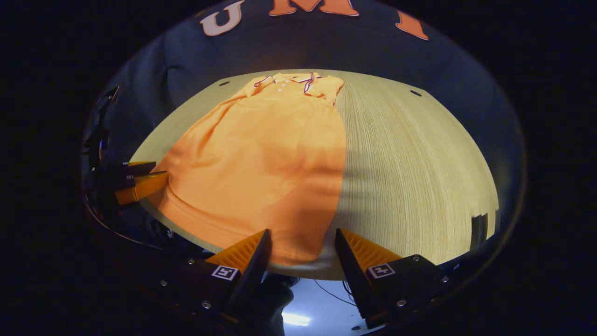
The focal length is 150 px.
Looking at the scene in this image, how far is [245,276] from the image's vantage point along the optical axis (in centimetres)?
6.4

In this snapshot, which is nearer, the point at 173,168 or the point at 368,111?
the point at 173,168

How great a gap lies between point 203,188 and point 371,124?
0.294m

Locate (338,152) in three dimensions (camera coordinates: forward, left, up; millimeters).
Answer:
(193, -52, 29)

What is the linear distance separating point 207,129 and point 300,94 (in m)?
0.228

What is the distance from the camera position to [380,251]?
0.087 meters

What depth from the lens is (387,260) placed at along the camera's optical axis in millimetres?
73

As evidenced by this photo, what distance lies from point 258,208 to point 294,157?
0.085 m

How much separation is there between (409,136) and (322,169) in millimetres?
192

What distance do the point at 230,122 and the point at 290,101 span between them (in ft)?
0.448

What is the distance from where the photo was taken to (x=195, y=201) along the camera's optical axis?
6.16 inches

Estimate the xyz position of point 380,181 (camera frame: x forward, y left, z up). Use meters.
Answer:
(0.165, -0.101, -0.014)

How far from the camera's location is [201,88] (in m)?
0.587

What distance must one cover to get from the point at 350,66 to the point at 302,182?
649mm

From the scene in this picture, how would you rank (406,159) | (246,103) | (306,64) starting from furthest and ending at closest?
(306,64)
(246,103)
(406,159)

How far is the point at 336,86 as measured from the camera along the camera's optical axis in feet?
1.095

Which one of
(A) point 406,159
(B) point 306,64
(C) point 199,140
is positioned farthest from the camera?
(B) point 306,64

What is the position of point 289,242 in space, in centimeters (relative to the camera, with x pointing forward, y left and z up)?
(12.7, 0.9, -7.6)

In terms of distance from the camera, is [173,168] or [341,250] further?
[173,168]

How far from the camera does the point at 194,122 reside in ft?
0.933

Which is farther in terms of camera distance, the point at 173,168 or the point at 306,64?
the point at 306,64

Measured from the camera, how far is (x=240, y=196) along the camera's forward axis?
16.0 centimetres

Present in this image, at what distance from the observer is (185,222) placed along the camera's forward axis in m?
0.141
